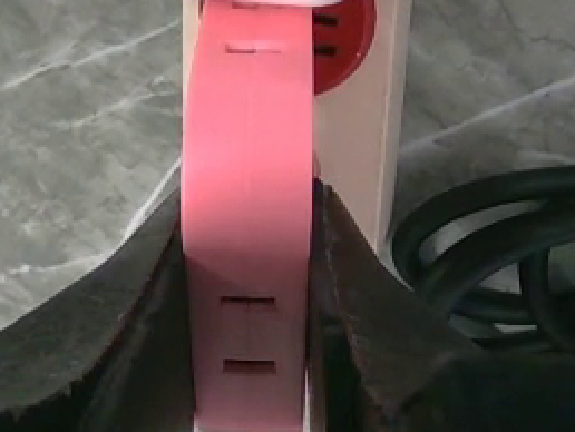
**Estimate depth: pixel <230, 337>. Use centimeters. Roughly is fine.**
Looks like 13 cm.

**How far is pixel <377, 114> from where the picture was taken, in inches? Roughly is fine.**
7 in, roughly.

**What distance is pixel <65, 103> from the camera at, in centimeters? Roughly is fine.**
Close to 23 cm.

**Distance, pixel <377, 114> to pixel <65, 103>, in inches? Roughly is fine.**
Estimated: 4 in.

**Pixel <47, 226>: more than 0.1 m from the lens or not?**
yes

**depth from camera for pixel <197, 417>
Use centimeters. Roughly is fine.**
Estimated at 13 cm.

